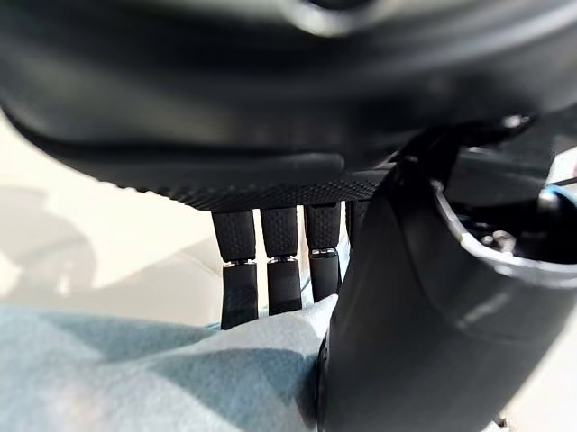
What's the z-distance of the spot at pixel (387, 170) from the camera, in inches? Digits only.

2.9

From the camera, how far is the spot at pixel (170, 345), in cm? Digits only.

8.4

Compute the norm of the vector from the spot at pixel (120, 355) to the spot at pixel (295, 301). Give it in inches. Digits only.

3.2

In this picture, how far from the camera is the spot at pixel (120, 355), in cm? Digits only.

7.5

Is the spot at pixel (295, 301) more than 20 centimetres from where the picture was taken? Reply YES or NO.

NO.

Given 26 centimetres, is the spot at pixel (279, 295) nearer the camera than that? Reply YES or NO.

YES.

